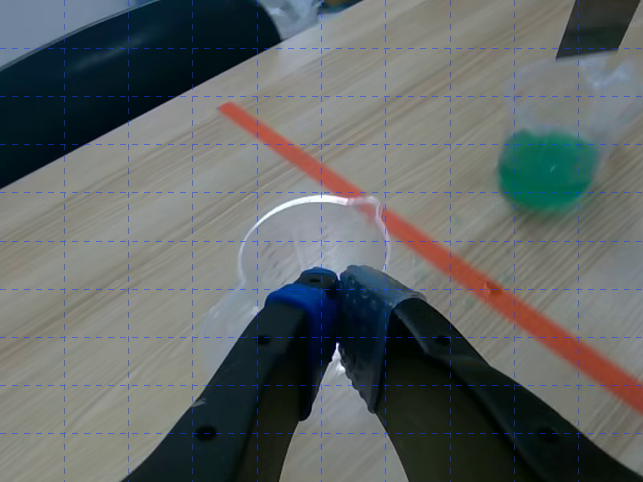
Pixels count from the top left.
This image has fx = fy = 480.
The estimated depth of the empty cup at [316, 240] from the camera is 33.6 cm.
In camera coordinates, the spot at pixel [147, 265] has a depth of 41.1 cm.
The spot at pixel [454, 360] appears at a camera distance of 7.0 cm.
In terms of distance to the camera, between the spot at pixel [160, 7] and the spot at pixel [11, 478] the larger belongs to the spot at pixel [160, 7].
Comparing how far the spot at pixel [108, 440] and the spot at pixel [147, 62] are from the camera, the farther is the spot at pixel [147, 62].
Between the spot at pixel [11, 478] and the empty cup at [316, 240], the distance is 25.9 cm.
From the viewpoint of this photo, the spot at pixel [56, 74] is 55.0 cm away.
